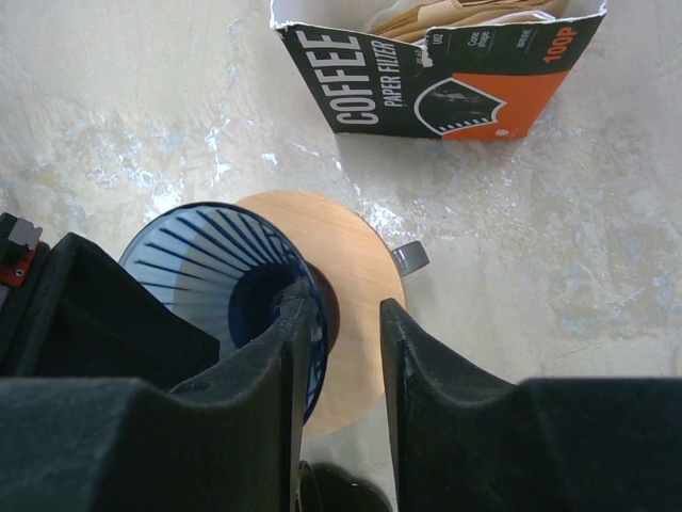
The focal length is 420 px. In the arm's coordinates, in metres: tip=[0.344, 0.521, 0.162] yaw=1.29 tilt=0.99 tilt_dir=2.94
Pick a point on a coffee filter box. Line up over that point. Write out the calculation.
Coffee filter box: at (467, 82)
Where the gripper would land: (358, 304)
Offset right in the picture ≈ 0.055 m
Offset up in the picture ≈ 0.110 m
Picture right, in the arm's axes = (cos(yaw), sin(yaw)) = (cos(1.29), sin(1.29)) = (0.277, 0.961)
Picture up, in the arm's axes = (-sin(yaw), cos(yaw)) = (-0.961, 0.277)
Move = offset right × picture right + offset up × picture up = 0.055 × (0.277, 0.961) + 0.110 × (-0.961, 0.277) = (-0.090, 0.083) m
New position = tip + move = (0.344, 0.521) + (-0.090, 0.083) = (0.254, 0.604) m
Length of the move = √((-0.090)² + 0.083²) = 0.122 m
Already lined up (within 0.02 m)? 0.122 ≥ 0.02, so no
